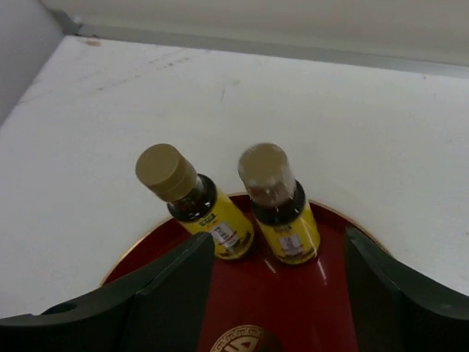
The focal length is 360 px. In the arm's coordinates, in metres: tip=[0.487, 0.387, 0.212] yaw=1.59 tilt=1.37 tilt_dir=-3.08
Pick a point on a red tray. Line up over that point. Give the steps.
Red tray: pixel (279, 345)
Going straight down, the gripper lands at: (322, 313)
Offset right in the image ≈ -0.037 m
Offset up in the image ≈ -0.023 m
Image right, in the arm's axes = (cos(yaw), sin(yaw)) = (cos(1.59), sin(1.59)) = (-0.019, 1.000)
Image up, in the arm's axes = (-sin(yaw), cos(yaw)) = (-1.000, -0.019)
Move = offset right · image right + offset up · image up = -0.037 · (-0.019, 1.000) + (-0.023) · (-1.000, -0.019) = (0.024, -0.037) m
Target = tip + move = (0.487, 0.387) + (0.024, -0.037) = (0.511, 0.350) m
Distance to move = √(0.024² + (-0.037)²) = 0.044 m
Lined up already (within 0.02 m)? 0.044 ≥ 0.02, so no
